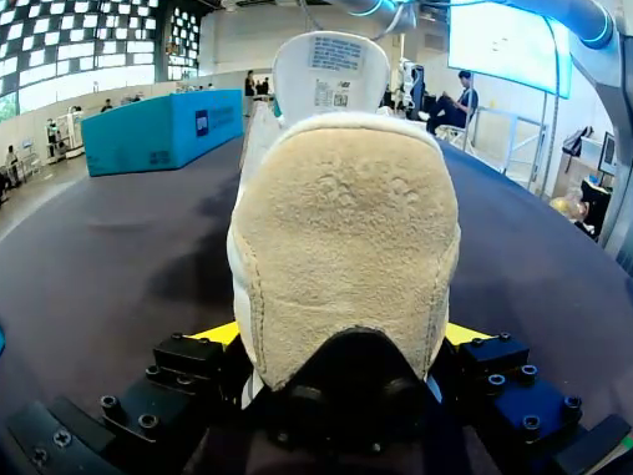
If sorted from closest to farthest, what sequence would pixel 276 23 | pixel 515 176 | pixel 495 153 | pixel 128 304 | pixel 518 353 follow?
pixel 518 353
pixel 128 304
pixel 515 176
pixel 495 153
pixel 276 23

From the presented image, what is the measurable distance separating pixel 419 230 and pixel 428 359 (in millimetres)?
42

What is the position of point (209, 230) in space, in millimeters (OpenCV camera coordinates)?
(-105, -6, 245)

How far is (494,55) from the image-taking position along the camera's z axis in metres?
1.243

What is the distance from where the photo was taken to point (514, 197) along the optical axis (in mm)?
331

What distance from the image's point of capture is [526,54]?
1.085m

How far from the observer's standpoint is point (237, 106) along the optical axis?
2.136ft

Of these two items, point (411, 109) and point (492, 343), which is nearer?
point (492, 343)

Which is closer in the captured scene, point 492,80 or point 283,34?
point 492,80

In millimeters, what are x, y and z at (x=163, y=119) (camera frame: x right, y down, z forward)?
(-278, -202, 377)

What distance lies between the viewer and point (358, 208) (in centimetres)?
6.4

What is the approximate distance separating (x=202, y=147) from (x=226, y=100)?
0.166 m

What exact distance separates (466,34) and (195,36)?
6987mm

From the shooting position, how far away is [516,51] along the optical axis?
1.123 m

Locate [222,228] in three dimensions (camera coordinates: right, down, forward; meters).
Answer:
(-0.093, -0.008, 0.248)

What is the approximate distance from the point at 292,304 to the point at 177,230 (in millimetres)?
224

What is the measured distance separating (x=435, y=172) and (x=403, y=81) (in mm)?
4333

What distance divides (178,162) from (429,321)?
488mm

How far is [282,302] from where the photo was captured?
0.070 m

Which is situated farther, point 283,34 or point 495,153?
point 283,34

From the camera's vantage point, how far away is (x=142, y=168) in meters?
0.430

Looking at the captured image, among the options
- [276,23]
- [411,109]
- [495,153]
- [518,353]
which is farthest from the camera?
[276,23]

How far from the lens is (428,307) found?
0.068m
